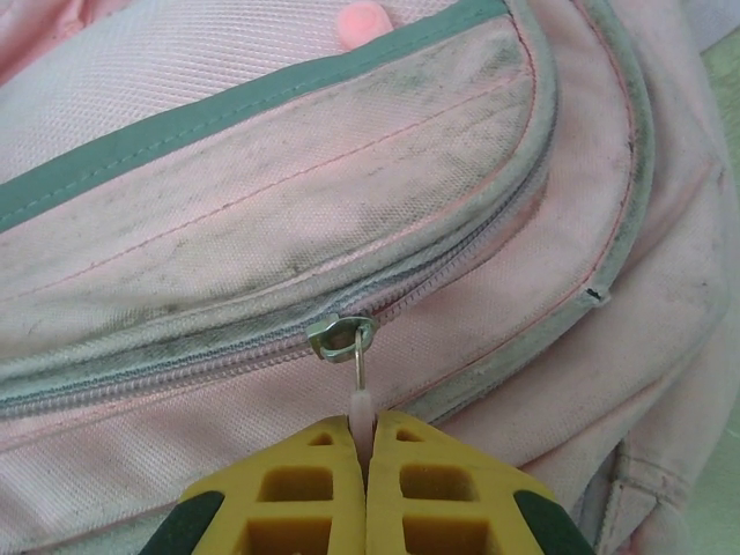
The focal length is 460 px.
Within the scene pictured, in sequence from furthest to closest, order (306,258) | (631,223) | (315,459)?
(631,223) > (306,258) > (315,459)

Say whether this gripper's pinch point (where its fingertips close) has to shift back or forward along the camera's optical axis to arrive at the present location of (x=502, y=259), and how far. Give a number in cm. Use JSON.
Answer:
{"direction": "forward", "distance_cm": 2.8}

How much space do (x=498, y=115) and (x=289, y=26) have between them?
0.061 metres

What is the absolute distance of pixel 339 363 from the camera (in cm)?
10.4

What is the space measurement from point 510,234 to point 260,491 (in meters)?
0.089

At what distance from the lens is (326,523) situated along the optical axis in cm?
5.9

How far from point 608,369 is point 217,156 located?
0.120 meters

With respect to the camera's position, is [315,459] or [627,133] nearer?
[315,459]

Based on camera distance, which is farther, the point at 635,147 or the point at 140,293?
the point at 635,147

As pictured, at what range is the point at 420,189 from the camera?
0.358ft

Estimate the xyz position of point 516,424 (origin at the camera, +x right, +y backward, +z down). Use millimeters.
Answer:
(39, -118, 39)

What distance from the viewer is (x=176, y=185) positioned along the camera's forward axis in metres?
0.113

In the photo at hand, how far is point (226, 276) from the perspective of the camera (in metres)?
0.104

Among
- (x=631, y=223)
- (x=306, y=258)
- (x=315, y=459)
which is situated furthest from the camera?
(x=631, y=223)

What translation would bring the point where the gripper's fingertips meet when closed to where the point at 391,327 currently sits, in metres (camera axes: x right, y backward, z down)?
(0.005, -0.017, -0.021)

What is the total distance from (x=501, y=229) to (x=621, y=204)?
0.040 m

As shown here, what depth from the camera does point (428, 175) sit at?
111 millimetres

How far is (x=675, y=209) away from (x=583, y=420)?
72 millimetres

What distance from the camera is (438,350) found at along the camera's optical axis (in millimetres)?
112

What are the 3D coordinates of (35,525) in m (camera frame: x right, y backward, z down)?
(-0.072, -0.099, 0.055)

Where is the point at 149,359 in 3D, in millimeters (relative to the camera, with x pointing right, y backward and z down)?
(-47, -98, 18)

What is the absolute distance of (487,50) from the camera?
12.1cm

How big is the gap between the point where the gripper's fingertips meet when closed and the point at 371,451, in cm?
1.7

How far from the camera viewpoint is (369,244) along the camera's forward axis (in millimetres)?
104

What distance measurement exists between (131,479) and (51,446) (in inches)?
0.78

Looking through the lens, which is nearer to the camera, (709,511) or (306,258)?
(306,258)

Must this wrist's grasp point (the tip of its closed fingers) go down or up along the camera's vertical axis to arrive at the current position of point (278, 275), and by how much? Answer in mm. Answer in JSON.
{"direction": "up", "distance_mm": 34}
